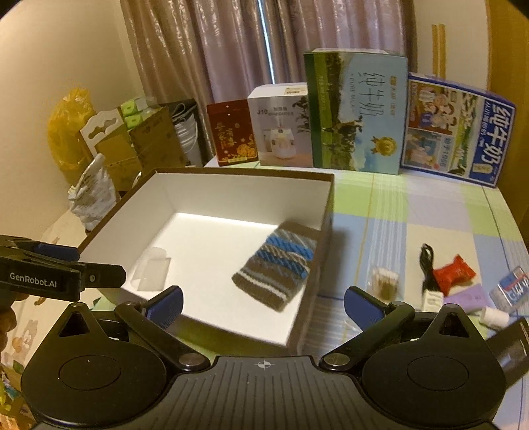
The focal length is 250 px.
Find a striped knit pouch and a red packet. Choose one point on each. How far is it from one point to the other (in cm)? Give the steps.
Striped knit pouch: at (276, 270), depth ≈ 34.4 cm
Red packet: at (455, 273), depth ≈ 27.6 cm
Gap across the image ≈ 26.1 cm
Depth gap = 34.4 - 27.6 = 6.8 cm
Distance = √(gap across the image² + depth gap²) = √(26.1² + 6.8²) = 27.0 cm
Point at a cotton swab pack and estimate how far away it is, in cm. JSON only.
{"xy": [385, 281], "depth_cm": 29.1}
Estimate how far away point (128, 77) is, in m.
1.352
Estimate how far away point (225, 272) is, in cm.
38.6
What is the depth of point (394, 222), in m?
0.405
